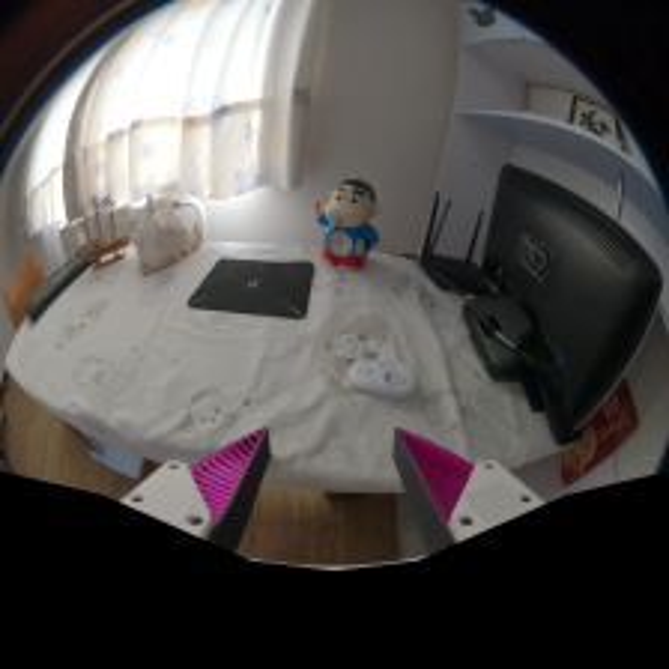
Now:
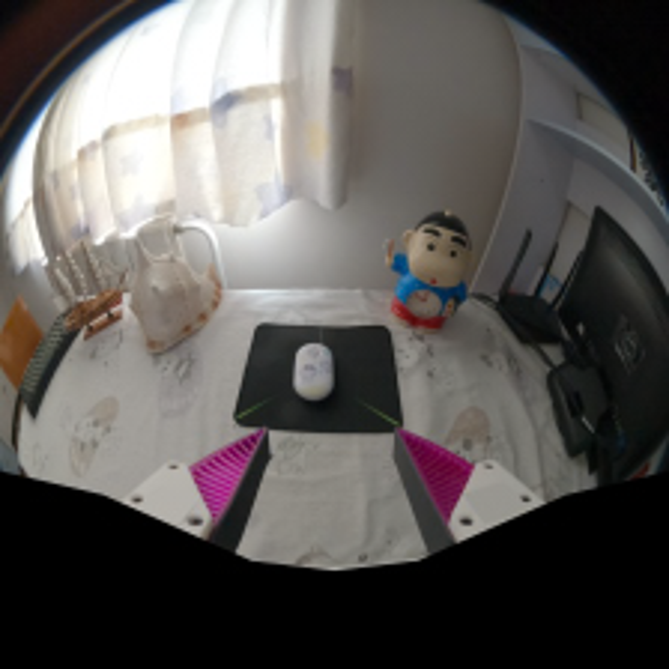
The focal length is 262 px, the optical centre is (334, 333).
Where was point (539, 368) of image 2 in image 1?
[456, 305]
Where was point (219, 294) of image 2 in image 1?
[199, 243]
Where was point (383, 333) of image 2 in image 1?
[308, 266]
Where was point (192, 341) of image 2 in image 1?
[173, 267]
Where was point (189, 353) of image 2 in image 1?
[169, 273]
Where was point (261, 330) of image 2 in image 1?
[221, 262]
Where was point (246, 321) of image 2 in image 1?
[212, 257]
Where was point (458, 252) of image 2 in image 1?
[358, 200]
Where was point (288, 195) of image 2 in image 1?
[260, 181]
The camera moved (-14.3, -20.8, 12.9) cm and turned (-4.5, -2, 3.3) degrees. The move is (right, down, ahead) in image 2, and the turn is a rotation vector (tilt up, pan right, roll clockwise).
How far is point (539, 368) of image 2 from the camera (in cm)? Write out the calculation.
In image 1: (456, 305)
Lens distortion: too large to triangulate
Depth by eye: about 45.1 cm
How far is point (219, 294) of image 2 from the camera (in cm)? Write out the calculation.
In image 1: (199, 243)
Lens distortion: too large to triangulate
Depth by eye: about 52.8 cm
